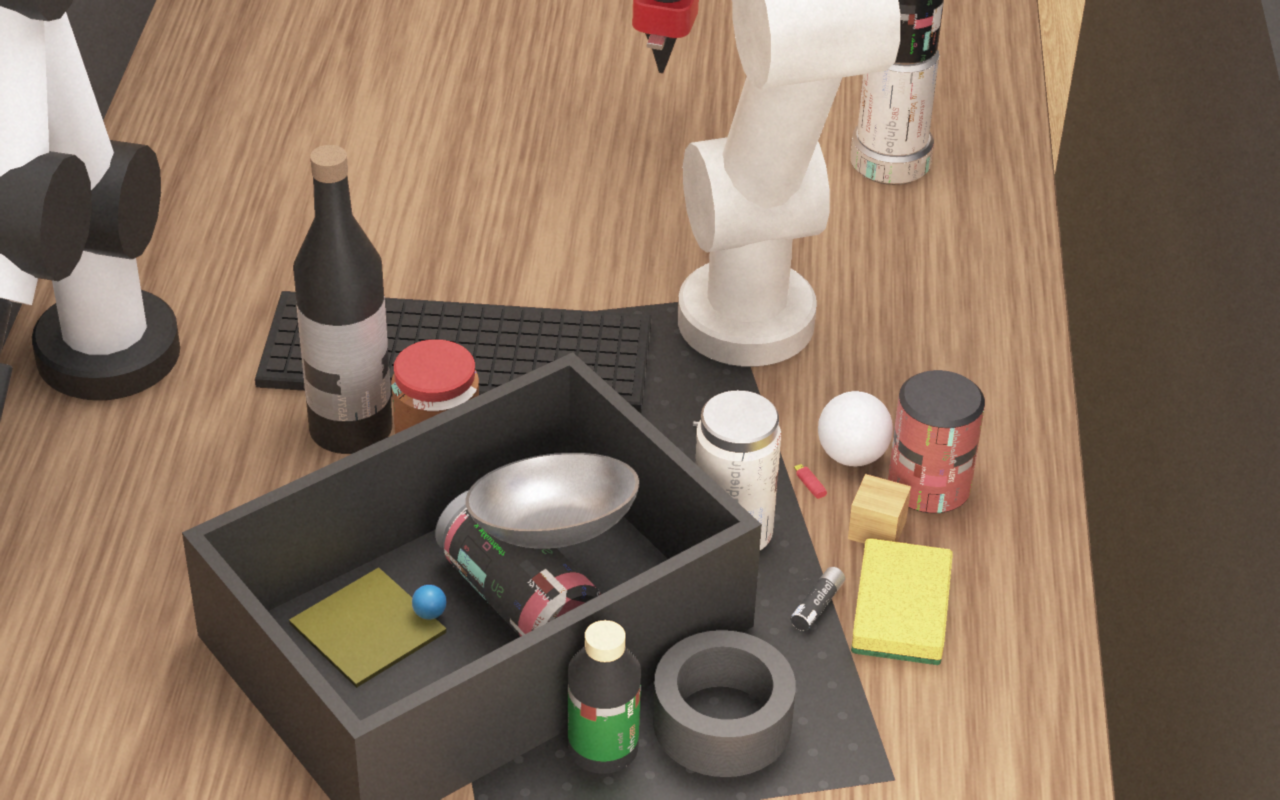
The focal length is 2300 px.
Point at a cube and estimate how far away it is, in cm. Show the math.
Position in the image: (879, 510)
Edges: (872, 538), (887, 480)
Apparent span = sqrt((887 - 872)**2 + (538 - 480)**2) = 60 px
True span ~ 5.2 cm
Distance from the camera = focal length * true span / apparent span = 2300 * 5.2 / 60 = 199.3 cm
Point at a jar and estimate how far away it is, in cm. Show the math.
Position in the image: (742, 452)
Edges: (697, 465), (777, 472)
Apparent span = sqrt((777 - 697)**2 + (472 - 465)**2) = 80 px
True span ~ 6.8 cm
Distance from the camera = focal length * true span / apparent span = 2300 * 6.8 / 80 = 195.5 cm
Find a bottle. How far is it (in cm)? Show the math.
Position in the image: (604, 701)
Edges: (568, 697), (639, 697)
Apparent span = 639 - 568 = 71 px
True span ~ 5.4 cm
Distance from the camera = focal length * true span / apparent span = 2300 * 5.4 / 71 = 174.9 cm
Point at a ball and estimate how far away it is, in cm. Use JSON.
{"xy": [429, 602], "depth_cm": 188.9}
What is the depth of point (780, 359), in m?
2.169
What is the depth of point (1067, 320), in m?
2.233
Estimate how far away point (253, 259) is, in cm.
227.5
